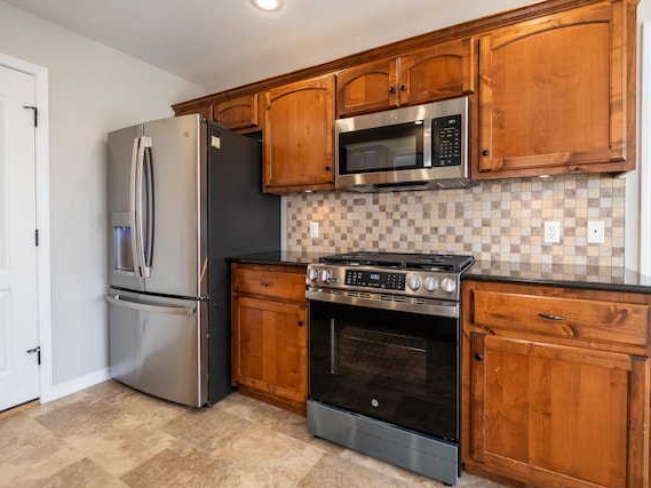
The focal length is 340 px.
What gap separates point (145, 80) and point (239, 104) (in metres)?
0.90

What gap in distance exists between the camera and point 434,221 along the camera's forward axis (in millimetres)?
2254

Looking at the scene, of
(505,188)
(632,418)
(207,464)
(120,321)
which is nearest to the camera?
(632,418)

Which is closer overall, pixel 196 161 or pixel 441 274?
pixel 441 274

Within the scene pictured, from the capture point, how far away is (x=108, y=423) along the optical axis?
2.07 metres

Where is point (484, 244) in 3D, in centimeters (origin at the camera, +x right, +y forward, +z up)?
(98, 210, 0)

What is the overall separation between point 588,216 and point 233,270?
2.15m

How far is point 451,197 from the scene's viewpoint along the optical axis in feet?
7.20

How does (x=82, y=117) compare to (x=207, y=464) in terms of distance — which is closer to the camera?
(x=207, y=464)

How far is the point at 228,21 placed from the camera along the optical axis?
2.27 metres

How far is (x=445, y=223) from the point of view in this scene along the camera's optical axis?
222 centimetres

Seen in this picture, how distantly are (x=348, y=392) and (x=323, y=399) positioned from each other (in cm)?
17

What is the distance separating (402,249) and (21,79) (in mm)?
2673

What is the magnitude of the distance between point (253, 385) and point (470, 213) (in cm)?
180

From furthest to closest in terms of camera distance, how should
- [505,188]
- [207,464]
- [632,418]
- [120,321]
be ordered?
[120,321]
[505,188]
[207,464]
[632,418]

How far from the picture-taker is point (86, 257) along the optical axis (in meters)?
2.54

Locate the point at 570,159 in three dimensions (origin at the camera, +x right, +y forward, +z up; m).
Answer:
(1.17, 1.61, 0.40)

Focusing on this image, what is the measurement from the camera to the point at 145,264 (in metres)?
2.29

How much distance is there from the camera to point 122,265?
8.20 ft

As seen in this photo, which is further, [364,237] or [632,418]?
[364,237]

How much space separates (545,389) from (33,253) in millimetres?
2988

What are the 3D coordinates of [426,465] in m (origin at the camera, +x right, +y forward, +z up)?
(0.47, 1.57, -1.03)

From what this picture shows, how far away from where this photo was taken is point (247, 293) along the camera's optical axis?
2.28 metres
